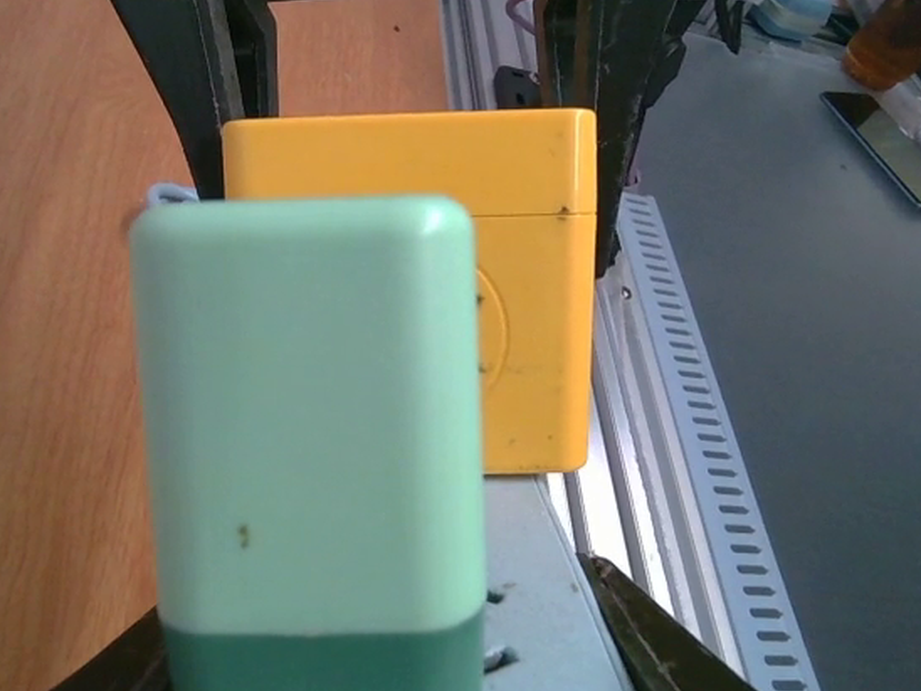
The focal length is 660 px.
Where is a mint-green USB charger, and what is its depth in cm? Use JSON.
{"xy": [308, 347], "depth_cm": 5.8}
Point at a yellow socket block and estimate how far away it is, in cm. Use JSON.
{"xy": [518, 167], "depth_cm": 9.8}
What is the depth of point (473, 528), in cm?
6.3
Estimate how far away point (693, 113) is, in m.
0.595
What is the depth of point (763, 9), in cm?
73.1
